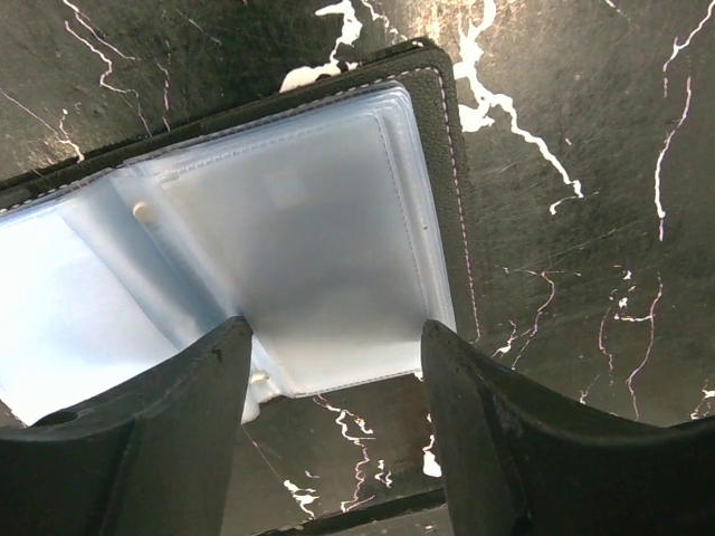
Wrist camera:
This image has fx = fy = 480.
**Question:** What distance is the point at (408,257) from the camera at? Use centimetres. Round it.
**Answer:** 14 cm

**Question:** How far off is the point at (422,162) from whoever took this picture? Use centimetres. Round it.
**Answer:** 12 cm

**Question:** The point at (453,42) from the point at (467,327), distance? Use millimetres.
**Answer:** 96 mm

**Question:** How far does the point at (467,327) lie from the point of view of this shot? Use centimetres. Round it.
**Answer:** 17 cm

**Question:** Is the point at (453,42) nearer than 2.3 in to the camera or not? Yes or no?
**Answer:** no

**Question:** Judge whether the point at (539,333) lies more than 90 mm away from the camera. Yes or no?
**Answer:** yes

